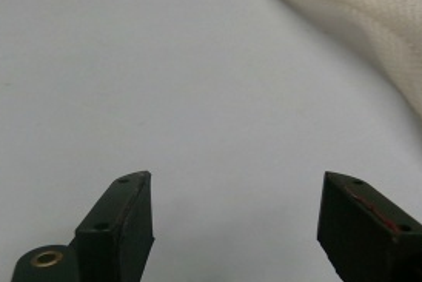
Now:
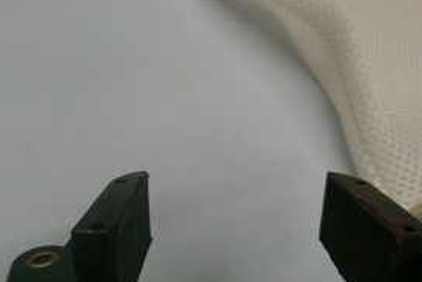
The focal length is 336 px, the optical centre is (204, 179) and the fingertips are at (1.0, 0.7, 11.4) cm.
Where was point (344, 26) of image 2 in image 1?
out of view
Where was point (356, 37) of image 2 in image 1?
out of view
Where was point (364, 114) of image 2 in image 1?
out of view
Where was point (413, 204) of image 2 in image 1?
out of view
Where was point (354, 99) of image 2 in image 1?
out of view
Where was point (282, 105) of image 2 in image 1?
[366, 105]
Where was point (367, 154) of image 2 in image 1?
out of view
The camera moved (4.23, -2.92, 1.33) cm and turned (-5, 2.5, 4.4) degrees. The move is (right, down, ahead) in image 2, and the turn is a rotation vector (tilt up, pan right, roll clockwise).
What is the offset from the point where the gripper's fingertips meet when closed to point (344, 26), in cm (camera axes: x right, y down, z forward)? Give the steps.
Match in image 1: out of view, so can't triangulate
Depth by eye ≈ 18.2 cm
Right of the camera = (x − centre x) × depth ÷ focal length = (344 − 204) × 18.2 ÷ 336 = 7.6 cm
Down from the camera = (y − centre y) × depth ÷ focal length = (26 − 179) × 18.2 ÷ 336 = -8.3 cm
From the fingertips = (right, down, depth) − fingertips = (7.6, -8.3, 18.2) − (1.0, 0.7, 11.4) = (6.6, -9.0, 6.8) cm
Between the fingers? no
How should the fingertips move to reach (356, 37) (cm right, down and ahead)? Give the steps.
Match in image 1: out of view, so can't triangulate
Depth by eye ≈ 18.2 cm
Right of the camera = (x − centre x) × depth ÷ focal length = (356 − 204) × 18.2 ÷ 336 = 8.2 cm
Down from the camera = (y − centre y) × depth ÷ focal length = (37 − 179) × 18.2 ÷ 336 = -7.7 cm
From the fingertips = (right, down, depth) − fingertips = (8.2, -7.7, 18.2) − (1.0, 0.7, 11.4) = (7.2, -8.4, 6.8) cm
Between the fingers? no
